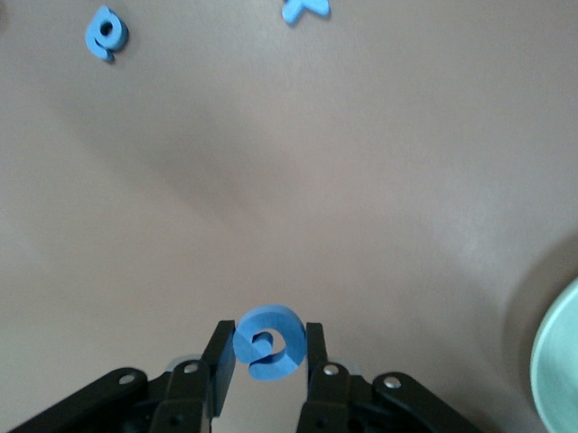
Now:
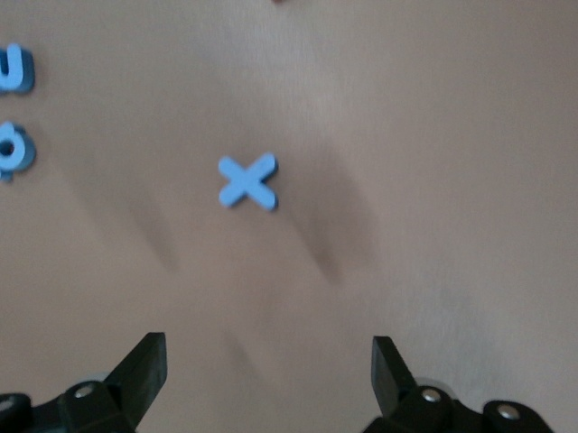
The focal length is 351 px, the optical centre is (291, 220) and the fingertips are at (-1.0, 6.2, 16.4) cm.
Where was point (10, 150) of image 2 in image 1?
[108, 29]
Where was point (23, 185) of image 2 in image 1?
[123, 61]
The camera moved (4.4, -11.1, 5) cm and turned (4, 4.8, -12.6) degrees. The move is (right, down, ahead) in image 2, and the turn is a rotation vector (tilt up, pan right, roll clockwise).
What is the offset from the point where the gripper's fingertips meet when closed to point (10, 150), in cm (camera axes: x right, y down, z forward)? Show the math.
Match in image 1: (108, 29)
Lens distortion: small
With the camera's turn undone = (108, 29) rotated by (-4, -4.8, 12.6) degrees = (122, 14)
Parallax in y = 14 − 150 = -136 px
Pixels from centre = 14 − 220 = -206 px
Depth = (focal length × move down − pixels from centre × move ahead) ÷ parallax = (351 × (-11.1) − (-206) × 5) ÷ (-136) = (-3896.1 − (-1030)) ÷ (-136) = -2866.1 ÷ (-136) = 21.1 cm
Right of the camera ≈ -17.1 cm
Down from the camera ≈ -4.3 cm
From the fingertips = (right, down, depth) − fingertips = (-17.1, -4.3, 21.1) − (-1.0, 6.2, 16.4) = (-16.1, -10.5, 4.7) cm
If I closed now, would that point be between the fingertips? no
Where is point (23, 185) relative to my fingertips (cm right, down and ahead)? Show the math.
Match in image 1: (123, 61)
Lens distortion: small
With the camera's turn undone = (123, 61) rotated by (-4, -4.8, 12.6) degrees = (129, 48)
Parallax in y = 48 − 185 = -137 px
Pixels from centre = 48 − 220 = -172 px
Depth = (focal length × move down − pixels from centre × move ahead) ÷ parallax = (351 × (-11.1) − (-172) × 5) ÷ (-137) = (-3896.1 − (-860)) ÷ (-137) = -3036.1 ÷ (-137) = 22.2 cm
Right of the camera ≈ -17.2 cm
Down from the camera ≈ -2.2 cm
From the fingertips = (right, down, depth) − fingertips = (-17.2, -2.2, 22.2) − (-1.0, 6.2, 16.4) = (-16.2, -8.4, 5.8) cm
If I closed now, would that point be between the fingertips? no
